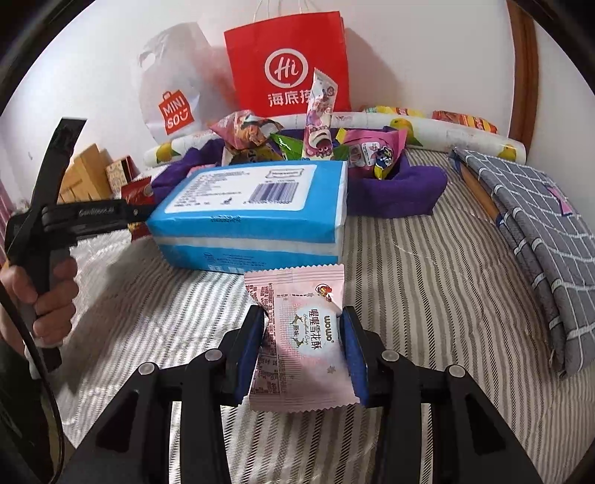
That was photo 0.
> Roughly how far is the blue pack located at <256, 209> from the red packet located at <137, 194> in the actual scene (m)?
0.166m.
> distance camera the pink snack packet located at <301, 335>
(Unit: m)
0.094m.
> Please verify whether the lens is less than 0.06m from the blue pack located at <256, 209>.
No.
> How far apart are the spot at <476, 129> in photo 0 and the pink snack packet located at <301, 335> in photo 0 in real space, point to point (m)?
0.476m.
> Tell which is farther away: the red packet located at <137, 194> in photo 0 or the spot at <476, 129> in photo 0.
The spot at <476, 129> in photo 0.
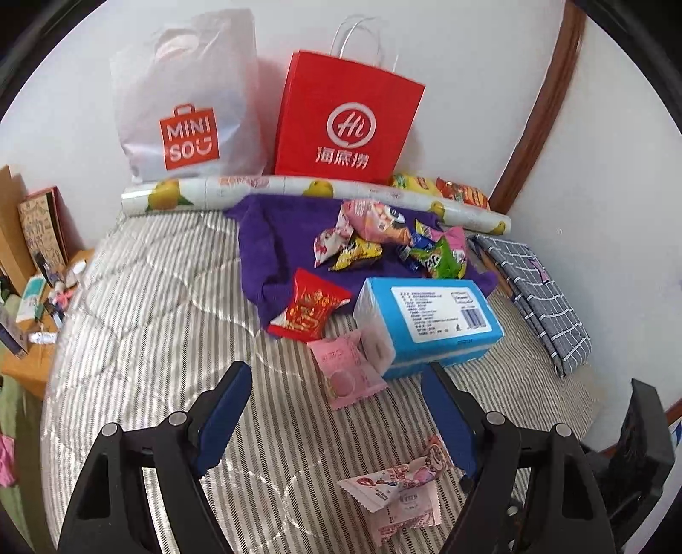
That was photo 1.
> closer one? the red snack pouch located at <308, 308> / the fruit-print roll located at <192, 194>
The red snack pouch.
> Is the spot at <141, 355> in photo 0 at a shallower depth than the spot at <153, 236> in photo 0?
Yes.
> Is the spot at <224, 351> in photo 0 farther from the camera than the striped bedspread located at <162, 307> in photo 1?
No.
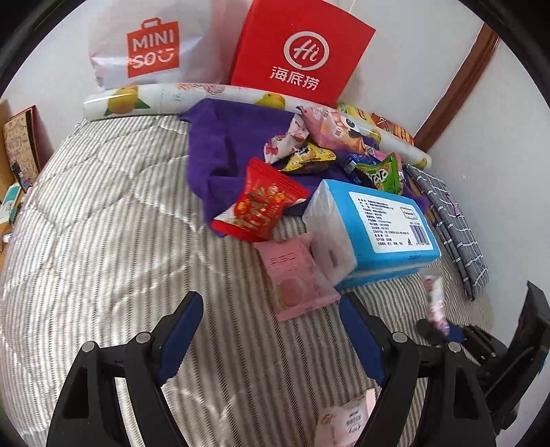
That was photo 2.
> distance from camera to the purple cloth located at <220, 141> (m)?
0.207m.
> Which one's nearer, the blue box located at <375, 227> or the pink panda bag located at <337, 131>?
The blue box.
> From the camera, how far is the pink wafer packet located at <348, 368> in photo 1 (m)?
0.225m.
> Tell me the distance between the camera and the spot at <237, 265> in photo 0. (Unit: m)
0.170m.
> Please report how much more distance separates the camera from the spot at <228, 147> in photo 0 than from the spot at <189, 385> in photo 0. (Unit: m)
0.212m.
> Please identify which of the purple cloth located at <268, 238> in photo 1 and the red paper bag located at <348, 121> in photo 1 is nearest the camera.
The purple cloth.
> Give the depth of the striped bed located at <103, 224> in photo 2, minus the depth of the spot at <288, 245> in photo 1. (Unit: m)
-0.197m.
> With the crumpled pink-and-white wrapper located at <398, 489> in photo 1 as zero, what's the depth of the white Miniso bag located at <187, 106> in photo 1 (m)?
0.107m.
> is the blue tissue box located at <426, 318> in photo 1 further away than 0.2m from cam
Yes.
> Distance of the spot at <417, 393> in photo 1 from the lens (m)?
0.244m.
